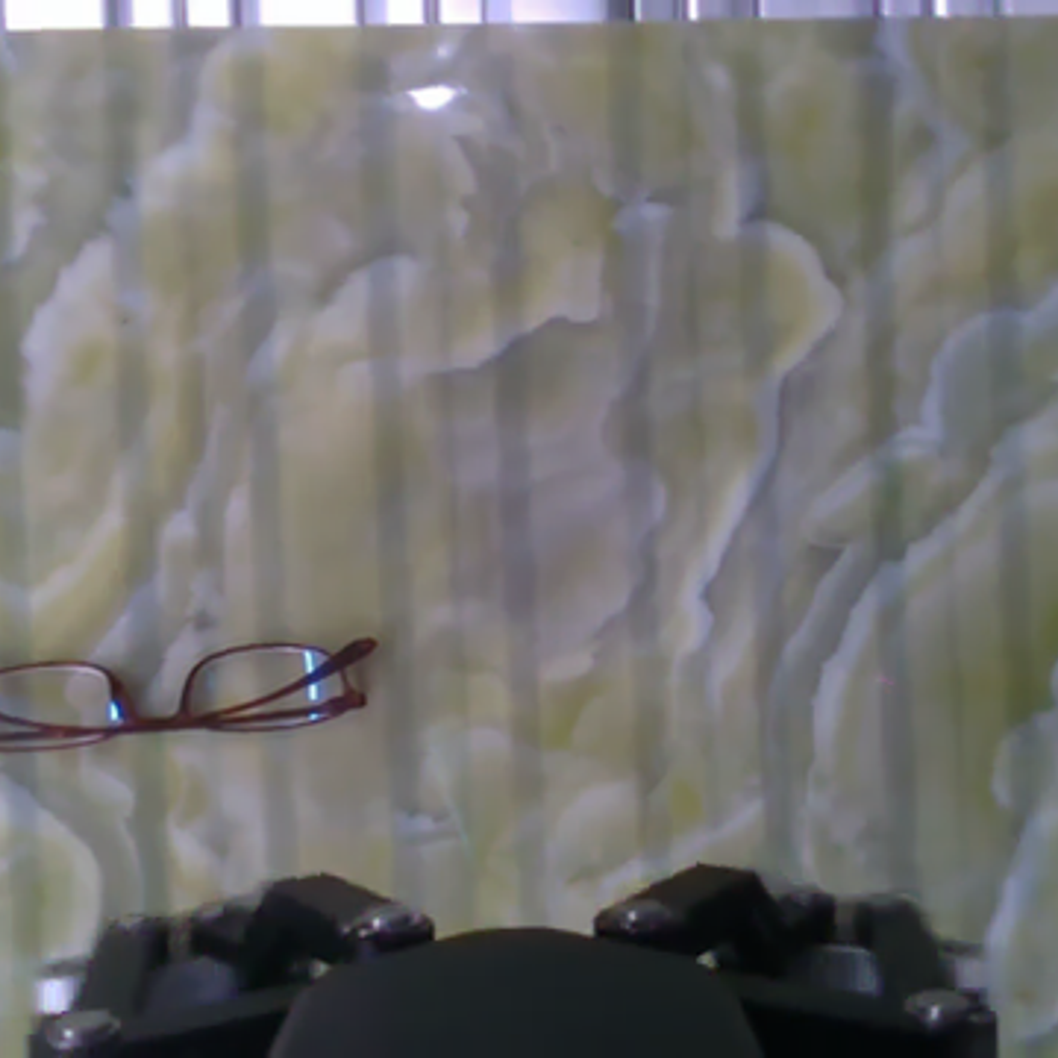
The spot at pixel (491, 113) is 0.0 cm above the work surface.
